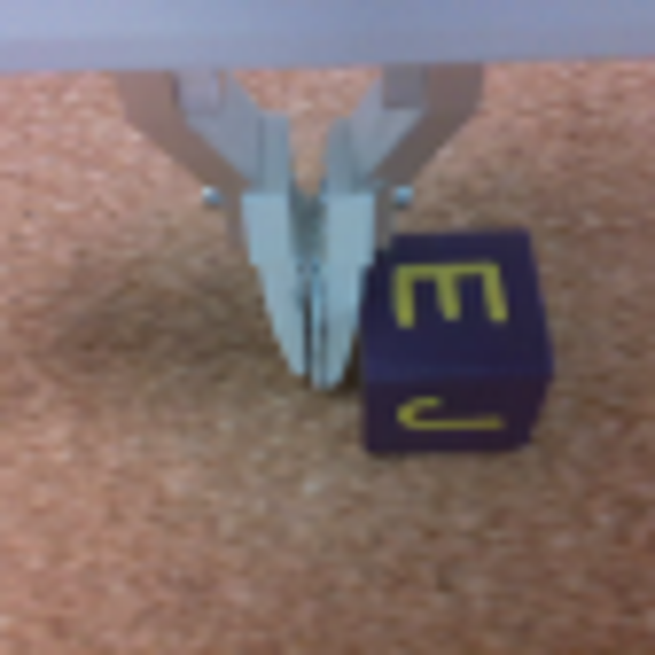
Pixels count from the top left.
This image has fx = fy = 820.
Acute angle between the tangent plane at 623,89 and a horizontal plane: 0 degrees
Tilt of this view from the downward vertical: 32 degrees
